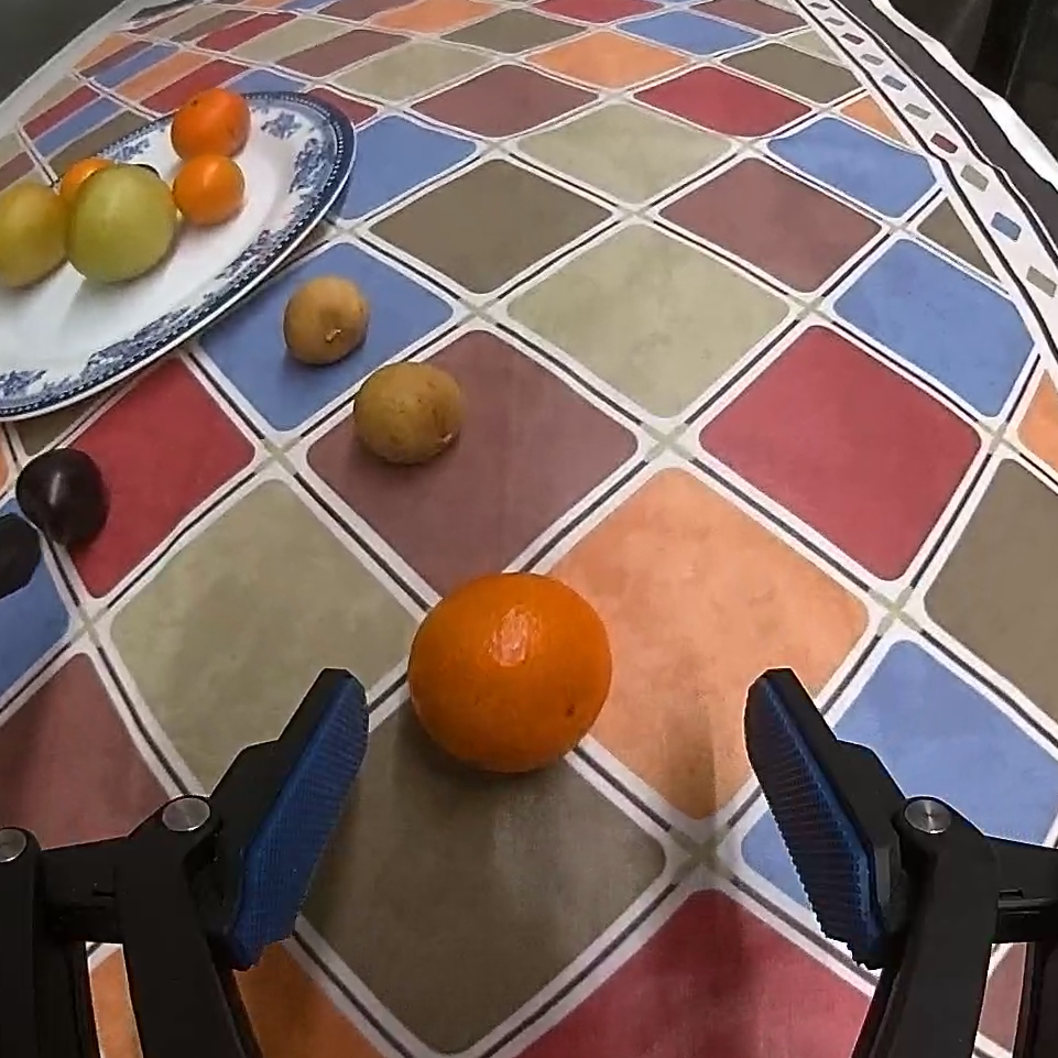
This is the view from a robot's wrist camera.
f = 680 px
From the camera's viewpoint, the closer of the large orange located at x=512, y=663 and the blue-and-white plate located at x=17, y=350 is the large orange.
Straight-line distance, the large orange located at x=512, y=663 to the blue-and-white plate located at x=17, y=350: twenty-five centimetres.
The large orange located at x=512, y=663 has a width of four centimetres.
